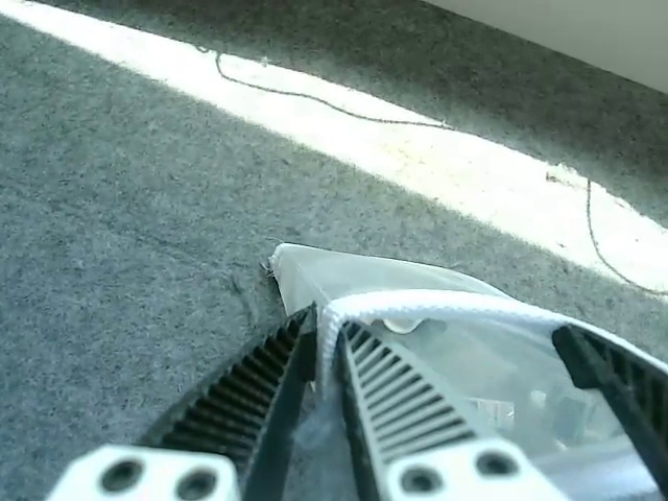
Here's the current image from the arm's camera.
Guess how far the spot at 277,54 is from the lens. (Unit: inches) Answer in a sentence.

Looking through the camera, the spot at 277,54 is about 14.8 in away.

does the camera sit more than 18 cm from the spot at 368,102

yep

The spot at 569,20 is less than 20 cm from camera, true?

nope

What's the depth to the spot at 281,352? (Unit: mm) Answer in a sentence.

The spot at 281,352 appears at a camera distance of 115 mm.

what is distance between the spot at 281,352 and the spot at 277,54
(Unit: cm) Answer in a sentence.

The straight-line distance between the spot at 281,352 and the spot at 277,54 is 31.9 cm.

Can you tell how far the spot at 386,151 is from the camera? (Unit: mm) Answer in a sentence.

The estimated depth of the spot at 386,151 from the camera is 356 mm.

